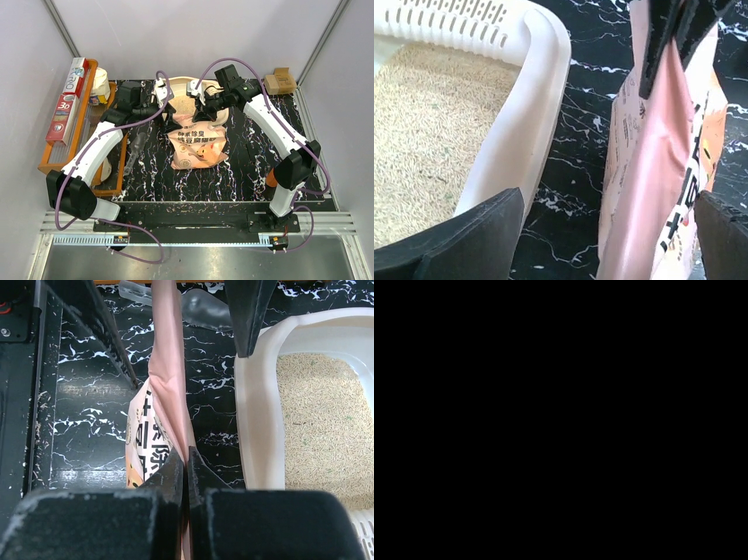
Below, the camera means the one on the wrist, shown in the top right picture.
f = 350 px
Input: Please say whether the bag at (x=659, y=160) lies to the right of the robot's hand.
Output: Yes.
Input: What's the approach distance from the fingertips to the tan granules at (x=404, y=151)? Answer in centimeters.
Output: 17.4 cm.
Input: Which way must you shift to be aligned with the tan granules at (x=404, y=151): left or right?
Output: The tan granules at (x=404, y=151)? left.
